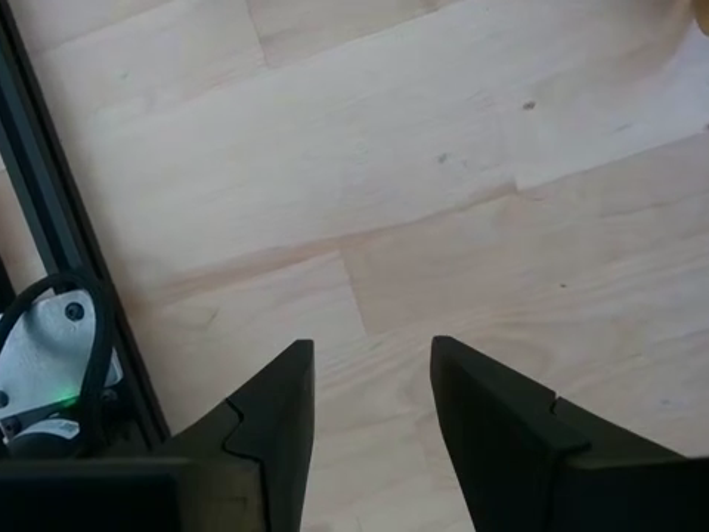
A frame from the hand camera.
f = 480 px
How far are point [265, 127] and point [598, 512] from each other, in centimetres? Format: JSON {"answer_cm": 22.0}
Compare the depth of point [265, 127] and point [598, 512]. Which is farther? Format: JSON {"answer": "point [265, 127]"}
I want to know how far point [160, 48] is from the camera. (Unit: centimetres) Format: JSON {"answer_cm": 23.2}
